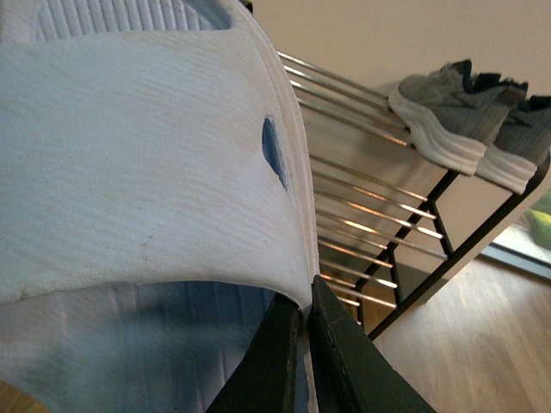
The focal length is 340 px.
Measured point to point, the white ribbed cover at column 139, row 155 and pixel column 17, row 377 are 9.1 centimeters apart.
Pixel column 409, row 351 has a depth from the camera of 84.4 centimeters.
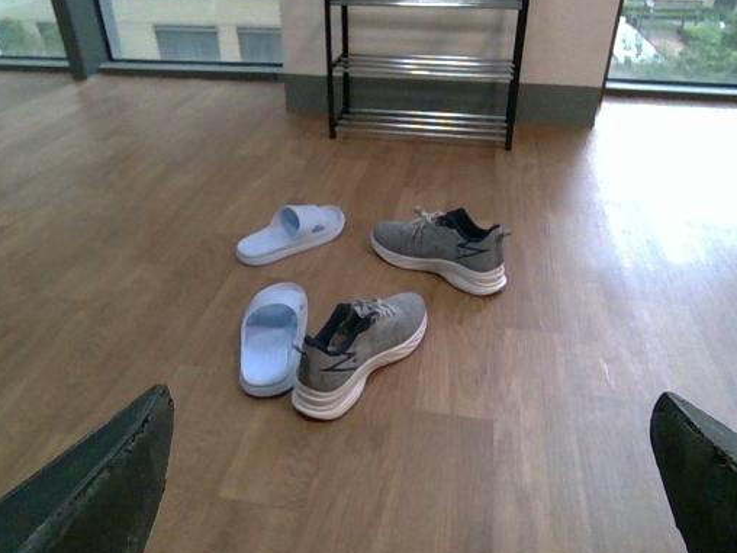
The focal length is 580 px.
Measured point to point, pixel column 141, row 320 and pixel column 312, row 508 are 45.2 centimeters apart.
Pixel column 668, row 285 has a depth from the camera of 100.5 centimeters.
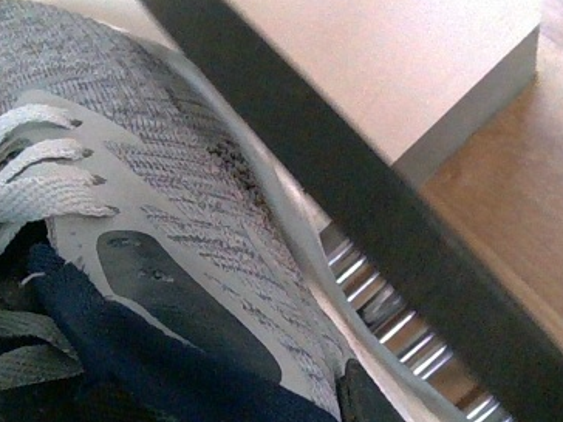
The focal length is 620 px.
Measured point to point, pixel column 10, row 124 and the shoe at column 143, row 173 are 2.9 centimeters apart.
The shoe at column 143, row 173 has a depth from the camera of 12.6 centimeters.
